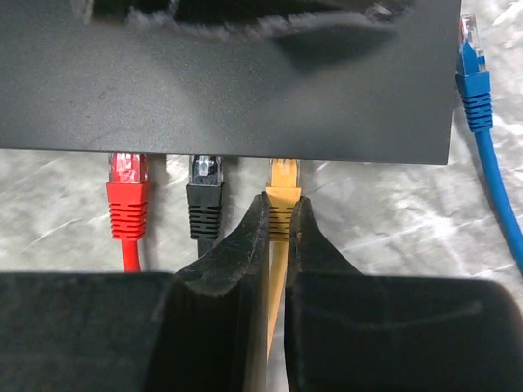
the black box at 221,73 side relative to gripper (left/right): left
